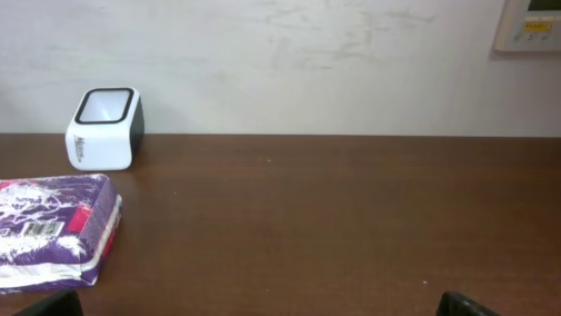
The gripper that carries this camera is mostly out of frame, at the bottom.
[request] Tell the distance of the fingers tips to the purple pack. I need it in m. Format: JSON
[reply] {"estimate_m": 0.279}
